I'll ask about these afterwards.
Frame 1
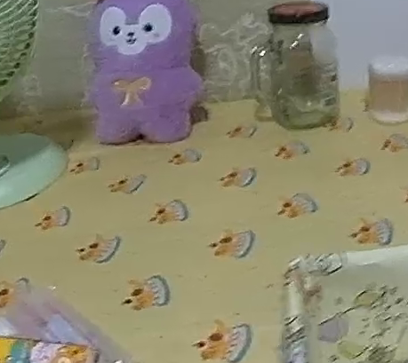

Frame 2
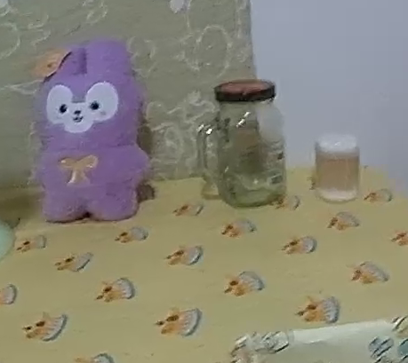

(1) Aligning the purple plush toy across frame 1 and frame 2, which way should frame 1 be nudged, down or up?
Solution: Down
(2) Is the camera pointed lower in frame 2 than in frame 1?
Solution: No
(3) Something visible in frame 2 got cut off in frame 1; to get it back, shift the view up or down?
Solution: Up
